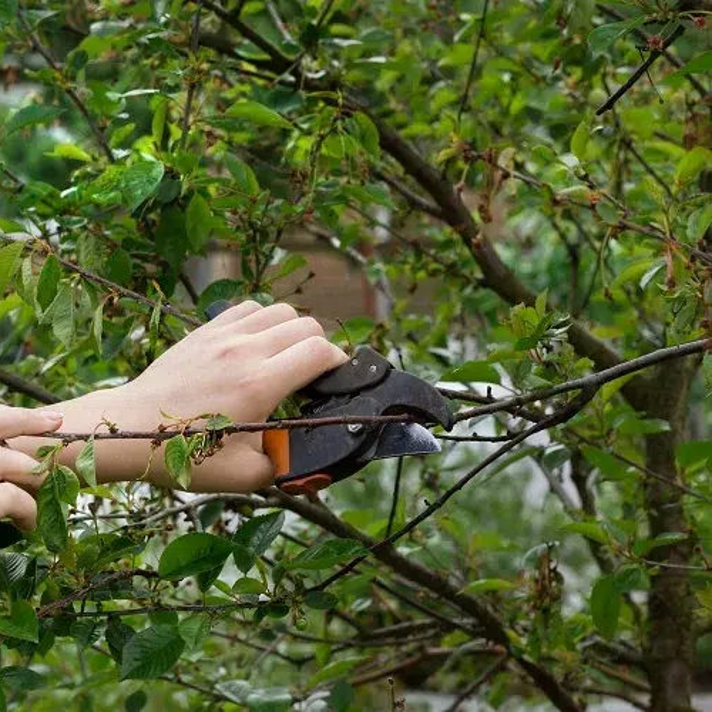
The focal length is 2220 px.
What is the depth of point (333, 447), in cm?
131.2
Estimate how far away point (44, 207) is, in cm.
171.6
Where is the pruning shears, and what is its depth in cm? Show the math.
Location: (353, 439)
Opposite edges: (268, 453), (439, 393)
Span in pixels = sqrt((439 - 268)^2 + (453 - 393)^2) = 181 px
True span: about 10.8 cm
Distance from the camera = focal length * true span / span in pixels = 2220 * 10.8 / 181 = 132.5 cm
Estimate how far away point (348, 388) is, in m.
1.335
